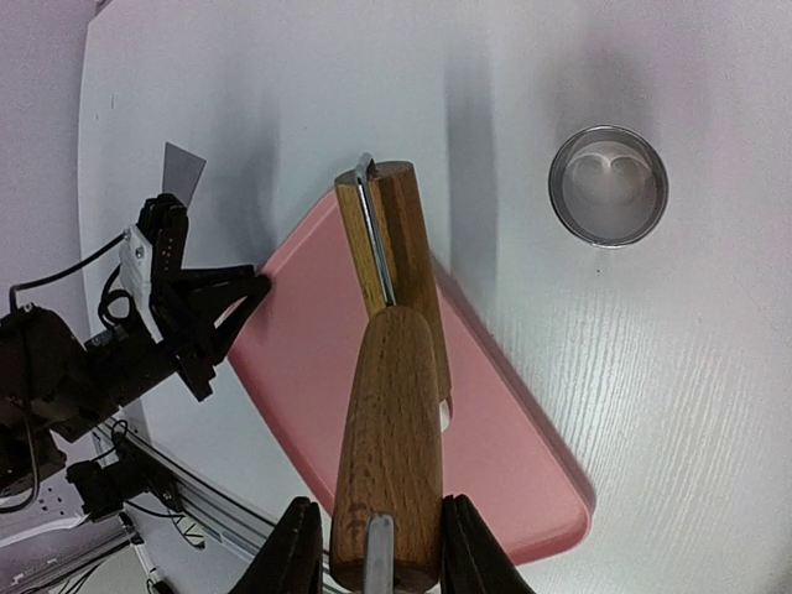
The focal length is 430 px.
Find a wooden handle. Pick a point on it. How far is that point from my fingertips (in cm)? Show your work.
Where the fingertips would meet: pixel (396, 511), depth ≈ 9.4 cm
Wooden handle: pixel (391, 464), depth ≈ 9.0 cm
Ahead = object depth − fingertip depth = 9.0 − 9.4 = -0.4 cm
Right of the fingertips ≈ -0.1 cm
Down from the fingertips ≈ -1.4 cm
Straight-line distance = √(ahead² + right² + down²) = √((-0.4)² + (-0.1)² + (-1.4)²) = 1.5 cm
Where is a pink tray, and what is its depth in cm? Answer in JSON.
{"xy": [507, 458], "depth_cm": 27.1}
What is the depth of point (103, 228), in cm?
53.3
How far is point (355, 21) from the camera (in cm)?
27.1
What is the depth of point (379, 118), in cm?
27.7
